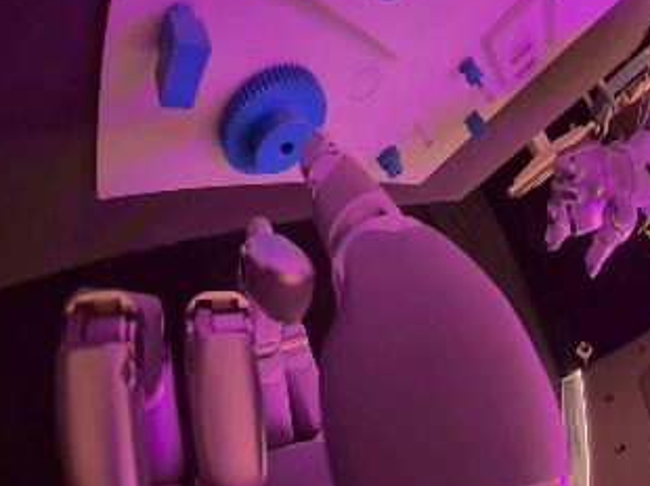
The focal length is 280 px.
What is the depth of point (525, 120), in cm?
41.6
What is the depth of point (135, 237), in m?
0.17
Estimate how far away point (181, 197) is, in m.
0.17
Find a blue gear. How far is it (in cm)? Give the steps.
Pixel: (263, 128)
Edge pixels: (237, 168), (305, 69)
Span in the image = √((305 − 237)² + (168 − 69)²) = 120 px
Real span ≈ 5.5 cm
Depth = focal length × real span ÷ span in the image = 280 × 5.5 ÷ 120 = 12.8 cm
